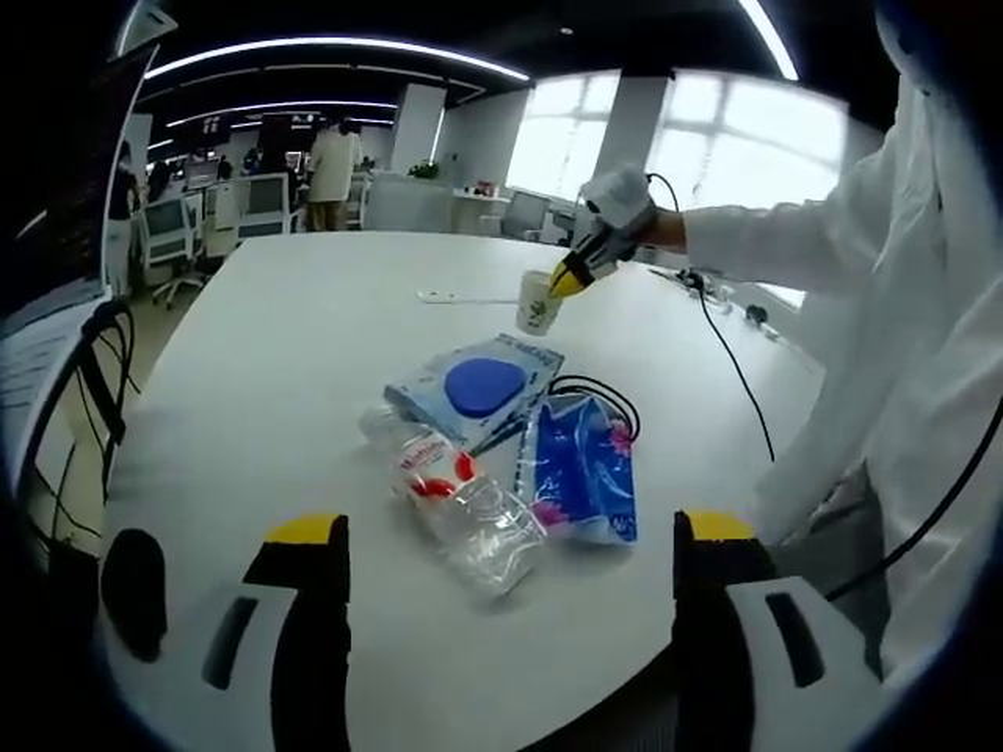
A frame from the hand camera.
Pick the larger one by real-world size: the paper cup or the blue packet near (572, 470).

The blue packet

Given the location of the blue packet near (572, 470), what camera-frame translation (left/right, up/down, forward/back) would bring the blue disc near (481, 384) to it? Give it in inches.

Right by 3.2 in, then down by 2.6 in, then back by 4.2 in

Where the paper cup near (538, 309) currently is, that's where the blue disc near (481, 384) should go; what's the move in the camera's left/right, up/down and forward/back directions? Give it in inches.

Right by 2.7 in, then up by 4.0 in, then forward by 3.5 in

